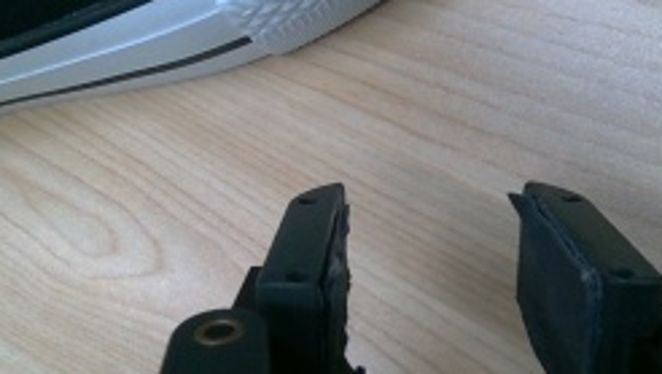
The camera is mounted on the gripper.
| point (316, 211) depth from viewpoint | 3.5 inches |
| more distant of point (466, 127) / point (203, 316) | point (466, 127) |
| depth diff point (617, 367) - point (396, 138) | -2.7 inches |
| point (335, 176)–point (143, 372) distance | 2.6 inches |
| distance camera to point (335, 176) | 5.5 inches |
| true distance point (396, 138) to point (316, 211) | 2.1 inches |
